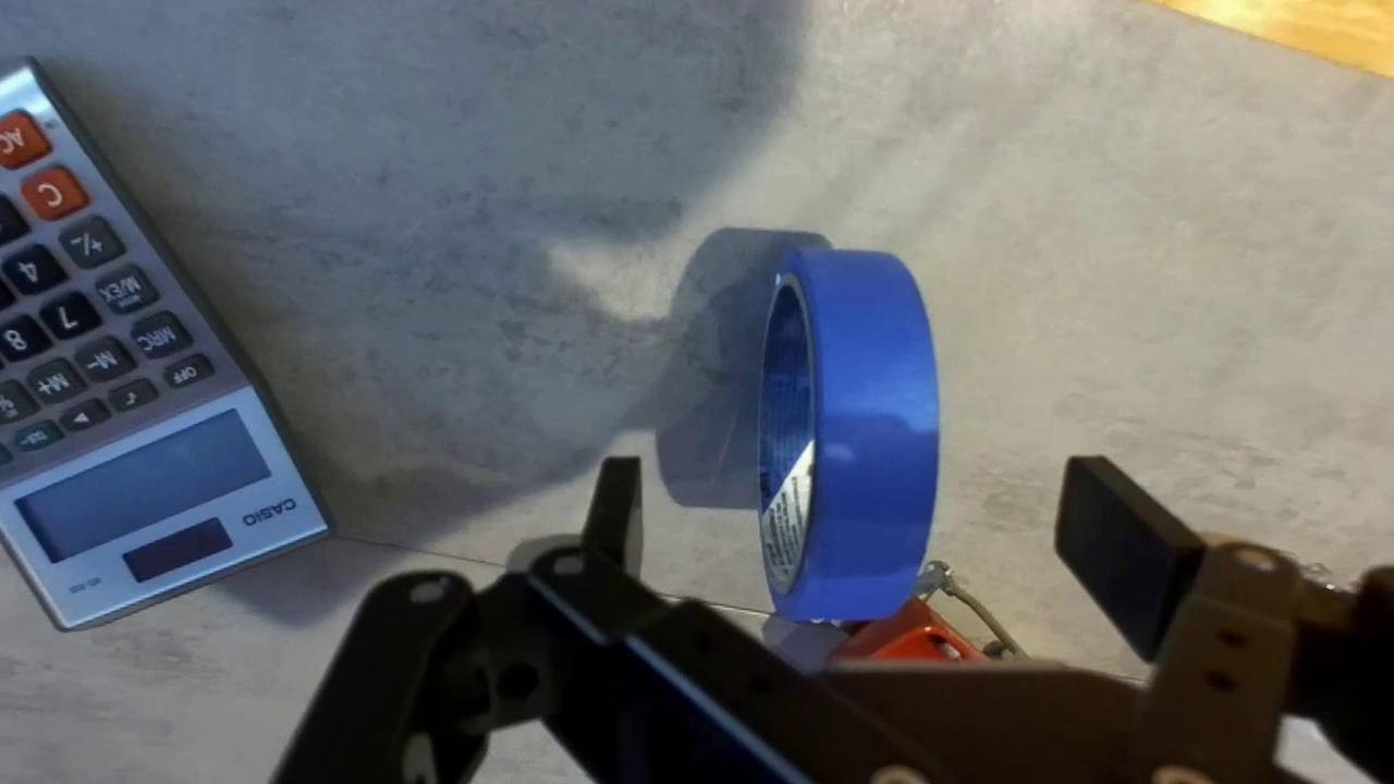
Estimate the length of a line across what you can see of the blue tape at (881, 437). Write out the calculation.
Physical size ≈ 8.7 cm
Opposite edges: (848, 250), (848, 623)
Size in pixels = 623 − 250 = 373 px
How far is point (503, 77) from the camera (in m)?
0.210
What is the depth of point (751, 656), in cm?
9.0
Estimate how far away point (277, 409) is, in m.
0.239
